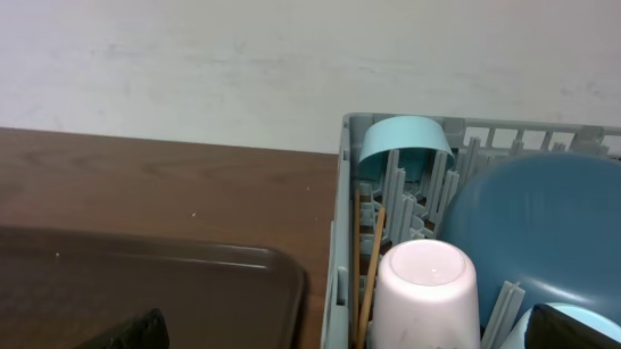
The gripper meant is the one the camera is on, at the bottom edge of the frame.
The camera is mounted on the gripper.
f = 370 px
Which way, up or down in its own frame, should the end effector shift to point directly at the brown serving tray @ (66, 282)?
down
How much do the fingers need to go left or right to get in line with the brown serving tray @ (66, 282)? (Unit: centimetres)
24.9 centimetres to the left
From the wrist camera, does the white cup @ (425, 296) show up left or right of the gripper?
right
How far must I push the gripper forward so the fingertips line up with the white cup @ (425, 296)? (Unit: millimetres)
about 87 millimetres
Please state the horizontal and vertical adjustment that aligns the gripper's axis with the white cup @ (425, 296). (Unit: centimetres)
4.7 centimetres to the right; 5.6 centimetres down
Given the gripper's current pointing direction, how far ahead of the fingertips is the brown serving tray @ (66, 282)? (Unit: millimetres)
about 200 millimetres
